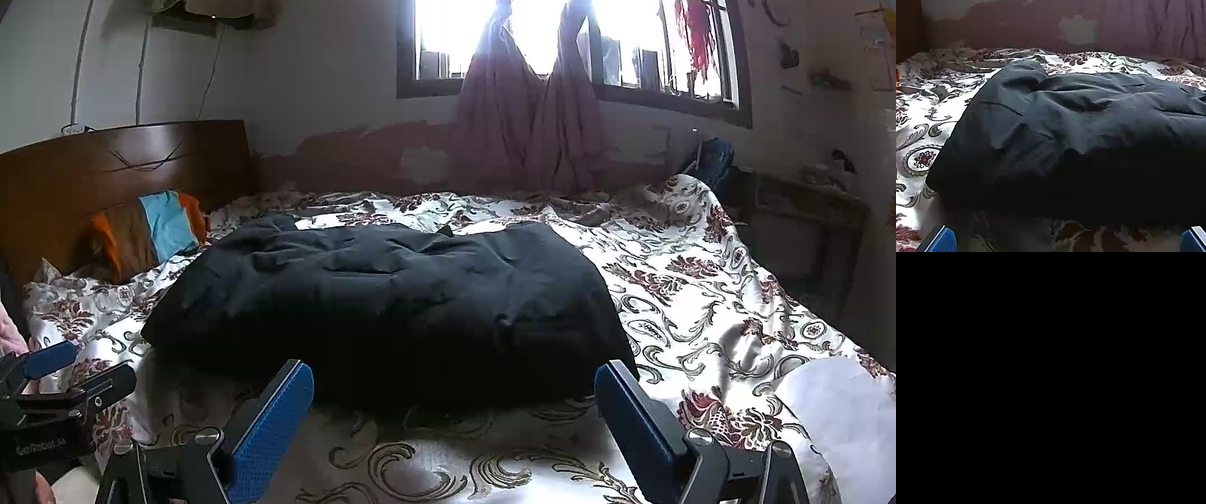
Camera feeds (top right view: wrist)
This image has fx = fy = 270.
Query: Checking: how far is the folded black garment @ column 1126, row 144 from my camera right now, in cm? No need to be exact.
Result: The folded black garment @ column 1126, row 144 has a depth from the camera of 26cm.
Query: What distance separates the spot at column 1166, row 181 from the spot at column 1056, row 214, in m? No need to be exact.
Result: As the crow flies, the spot at column 1166, row 181 to the spot at column 1056, row 214 is 0.12m.
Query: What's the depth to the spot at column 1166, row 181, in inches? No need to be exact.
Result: The distance between the lens and the spot at column 1166, row 181 is 10in.
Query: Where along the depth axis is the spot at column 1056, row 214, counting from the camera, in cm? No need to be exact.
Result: The spot at column 1056, row 214 appears at a camera distance of 27cm.
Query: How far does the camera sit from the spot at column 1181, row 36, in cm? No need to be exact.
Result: From the viewpoint of this photo, the spot at column 1181, row 36 is 132cm away.
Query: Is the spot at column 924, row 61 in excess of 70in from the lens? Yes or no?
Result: No.
